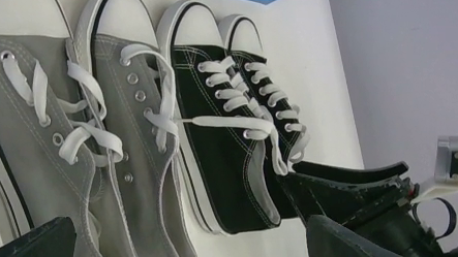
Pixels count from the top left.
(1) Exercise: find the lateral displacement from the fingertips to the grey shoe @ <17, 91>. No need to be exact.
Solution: Left 5 in.
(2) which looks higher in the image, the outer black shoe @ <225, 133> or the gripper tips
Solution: The outer black shoe @ <225, 133>.
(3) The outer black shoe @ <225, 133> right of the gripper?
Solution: Yes.
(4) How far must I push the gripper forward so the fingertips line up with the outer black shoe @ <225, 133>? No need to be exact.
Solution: 8 in.
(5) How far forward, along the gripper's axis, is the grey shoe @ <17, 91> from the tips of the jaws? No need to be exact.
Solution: 5 in.
